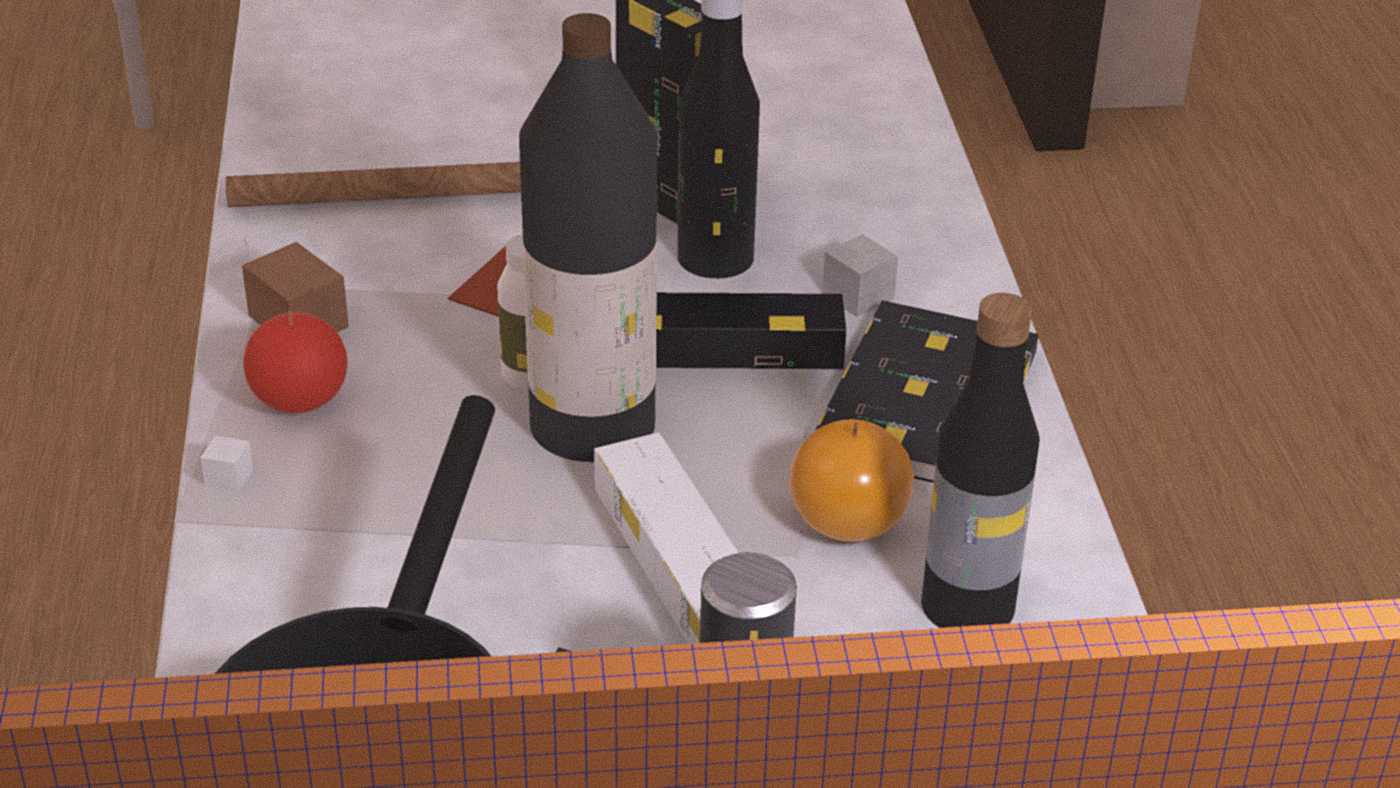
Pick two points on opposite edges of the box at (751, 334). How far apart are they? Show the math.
True size ≈ 5.5 cm
Edges: (751, 293), (751, 368)
Size in pixels = 368 - 293 = 75 px
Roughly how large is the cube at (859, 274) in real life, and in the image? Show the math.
True size ≈ 6.4 cm
Edges: (857, 316), (862, 234)
Size in pixels = sqrt((862 - 857)^2 + (316 - 234)^2) = 82 px
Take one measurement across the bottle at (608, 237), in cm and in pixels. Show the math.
True size ≈ 8.6 cm
Edges: (523, 237), (656, 237)
Size in pixels = 656 - 523 = 133 px
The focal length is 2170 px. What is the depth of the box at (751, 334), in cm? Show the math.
Depth = focal length * true size / size in pixels = 2170 * 5.5 / 75 = 159.1 cm
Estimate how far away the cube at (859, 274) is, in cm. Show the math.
Depth = focal length * true size / size in pixels = 2170 * 6.4 / 82 = 169.4 cm
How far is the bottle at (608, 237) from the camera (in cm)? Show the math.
Depth = focal length * true size / size in pixels = 2170 * 8.6 / 133 = 140.3 cm
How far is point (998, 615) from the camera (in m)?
1.352
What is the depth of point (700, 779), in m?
0.781
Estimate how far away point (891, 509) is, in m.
1.390
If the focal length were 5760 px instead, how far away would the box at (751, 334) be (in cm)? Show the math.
Depth = focal length * true size / size in pixels = 5760 * 5.5 / 75 = 422.4 cm
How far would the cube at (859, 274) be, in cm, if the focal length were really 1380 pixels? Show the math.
Depth = focal length * true size / size in pixels = 1380 * 6.4 / 82 = 107.7 cm
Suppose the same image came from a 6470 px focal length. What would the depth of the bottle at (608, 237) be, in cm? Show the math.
Depth = focal length * true size / size in pixels = 6470 * 8.6 / 133 = 418.4 cm
